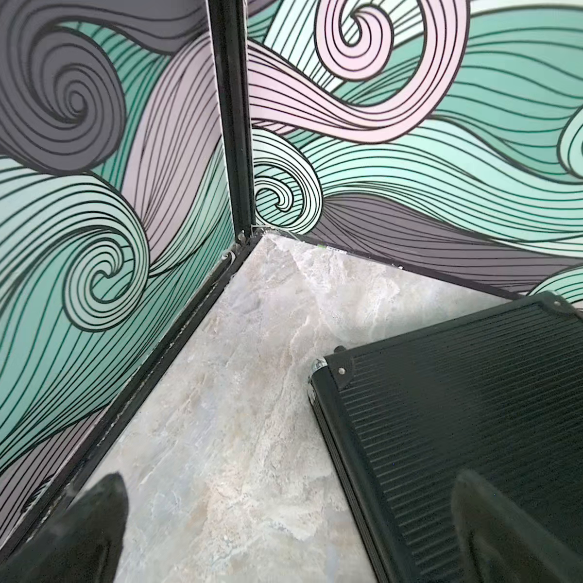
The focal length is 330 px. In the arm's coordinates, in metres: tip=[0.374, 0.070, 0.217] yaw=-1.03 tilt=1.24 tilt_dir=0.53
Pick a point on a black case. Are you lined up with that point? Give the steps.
Black case: pixel (536, 429)
Going straight down, the gripper lands at: (282, 578)
Error right in the picture: about 0.204 m
Error up in the picture: about 0.082 m
Picture right, in the arm's axes = (cos(yaw), sin(yaw)) = (cos(-1.03), sin(-1.03)) = (0.515, -0.857)
Picture up, in the arm's axes = (-sin(yaw), cos(yaw)) = (0.857, 0.515)
Move = error right * picture right + error up * picture up = 0.204 * (0.515, -0.857) + 0.082 * (0.857, 0.515) = (0.175, -0.133) m
Target = tip + move = (0.374, 0.070) + (0.175, -0.133) = (0.549, -0.063) m
Distance to move = sqrt(0.175^2 + (-0.133)^2) = 0.220 m
Lined up (within 0.02 m)? 0.220 >= 0.02, so no
